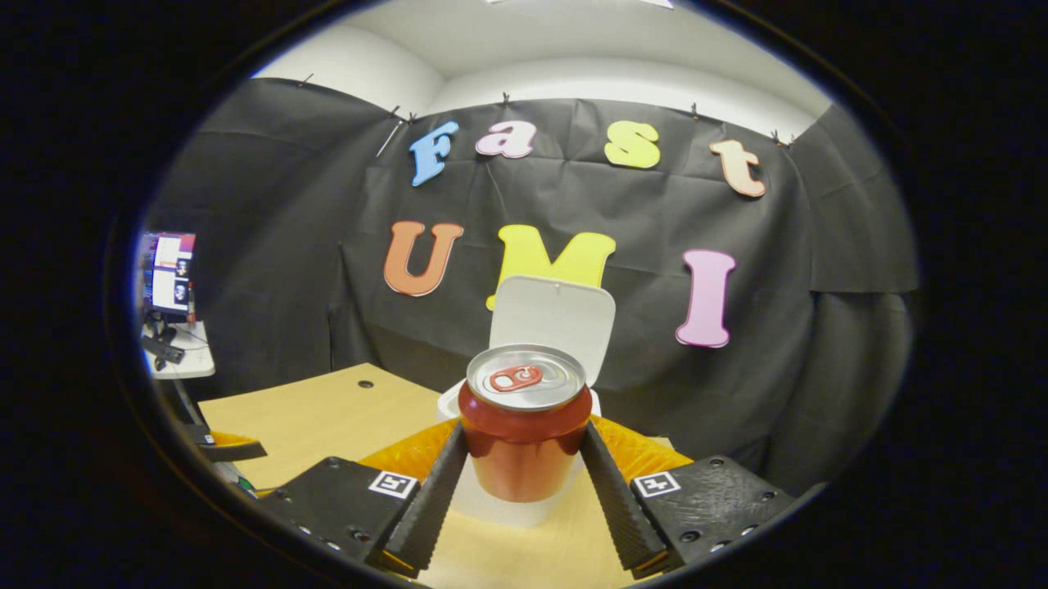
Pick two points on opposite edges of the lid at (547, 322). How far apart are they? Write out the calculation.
Actual size ≈ 19.5 cm
Edges: (495, 308), (608, 340)
Size in pixels = √((608 - 495)² + (340 - 308)²) = 117 px
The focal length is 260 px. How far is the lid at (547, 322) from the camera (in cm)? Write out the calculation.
Depth = focal length · actual size / size in pixels = 260 · 19.5 / 117 = 43.3 cm
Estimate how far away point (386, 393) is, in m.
0.733
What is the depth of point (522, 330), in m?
0.430
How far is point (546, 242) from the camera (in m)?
0.758
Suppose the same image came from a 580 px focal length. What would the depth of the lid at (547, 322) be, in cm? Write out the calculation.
Depth = focal length · actual size / size in pixels = 580 · 19.5 / 117 = 96.7 cm
